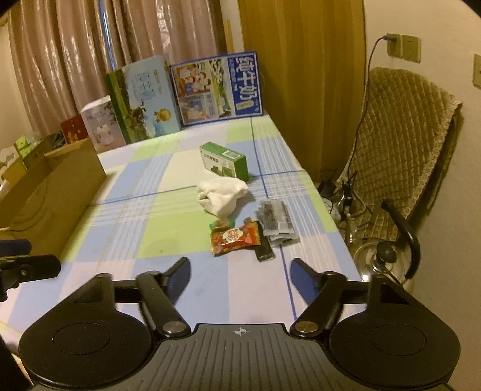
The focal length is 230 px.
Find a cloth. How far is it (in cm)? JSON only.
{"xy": [224, 194], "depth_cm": 36.2}
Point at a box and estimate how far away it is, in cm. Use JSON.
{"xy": [57, 186], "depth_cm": 35.3}
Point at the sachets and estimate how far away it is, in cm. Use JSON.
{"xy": [275, 218], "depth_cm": 32.0}
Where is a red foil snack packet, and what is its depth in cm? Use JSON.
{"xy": [235, 238], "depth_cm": 31.6}
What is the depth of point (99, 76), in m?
1.220
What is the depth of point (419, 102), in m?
0.441
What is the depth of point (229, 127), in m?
0.675
